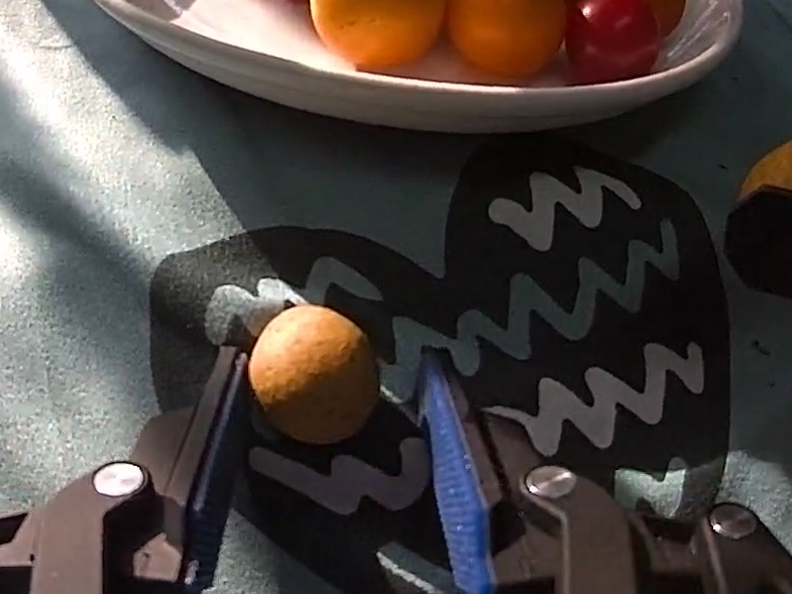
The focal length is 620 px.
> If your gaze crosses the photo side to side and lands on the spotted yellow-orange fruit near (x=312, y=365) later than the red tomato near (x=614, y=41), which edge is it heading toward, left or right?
Left.
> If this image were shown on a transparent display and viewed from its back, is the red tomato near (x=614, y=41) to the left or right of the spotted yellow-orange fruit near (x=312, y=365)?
Left.
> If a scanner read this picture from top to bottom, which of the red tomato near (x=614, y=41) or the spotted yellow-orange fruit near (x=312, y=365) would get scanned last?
The spotted yellow-orange fruit.
